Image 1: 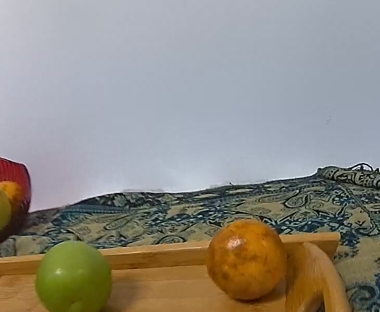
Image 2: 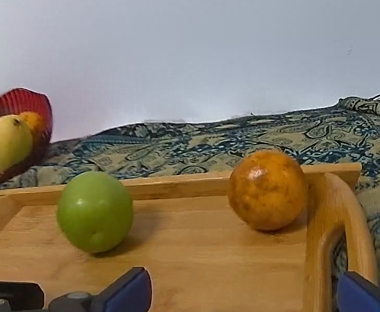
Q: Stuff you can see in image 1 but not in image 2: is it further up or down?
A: up
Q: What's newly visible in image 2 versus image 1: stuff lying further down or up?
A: down
